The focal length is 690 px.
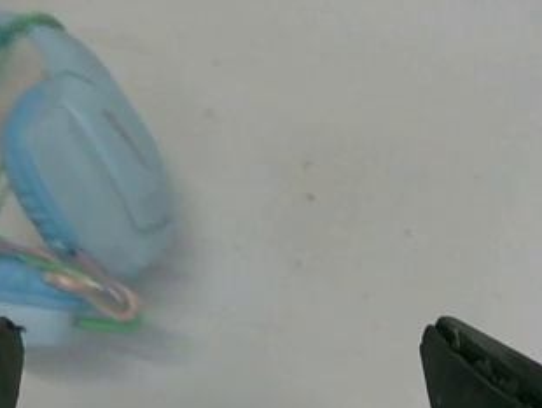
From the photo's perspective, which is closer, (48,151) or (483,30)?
(48,151)

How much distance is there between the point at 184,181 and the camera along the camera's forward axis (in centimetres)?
49.5

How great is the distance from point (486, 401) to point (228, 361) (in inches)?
13.13

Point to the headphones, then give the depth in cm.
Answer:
(67,177), 32.9 cm

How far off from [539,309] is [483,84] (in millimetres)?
157

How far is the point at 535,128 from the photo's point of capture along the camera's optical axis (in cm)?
45.0

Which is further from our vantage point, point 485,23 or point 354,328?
point 485,23

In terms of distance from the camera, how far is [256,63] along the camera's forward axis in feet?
1.713

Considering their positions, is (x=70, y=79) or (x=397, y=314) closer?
(x=70, y=79)

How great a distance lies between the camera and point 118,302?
342mm

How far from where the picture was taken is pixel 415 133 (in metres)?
0.468

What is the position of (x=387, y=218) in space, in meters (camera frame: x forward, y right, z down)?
(0.448, 0.074, 0.009)

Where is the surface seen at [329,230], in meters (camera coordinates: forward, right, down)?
(0.453, 0.037, 0.018)

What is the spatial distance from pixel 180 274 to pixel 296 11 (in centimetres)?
22.2

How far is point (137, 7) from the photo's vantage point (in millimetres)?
576

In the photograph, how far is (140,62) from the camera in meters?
0.551

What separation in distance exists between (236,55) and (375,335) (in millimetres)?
240

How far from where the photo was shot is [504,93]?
0.465 m
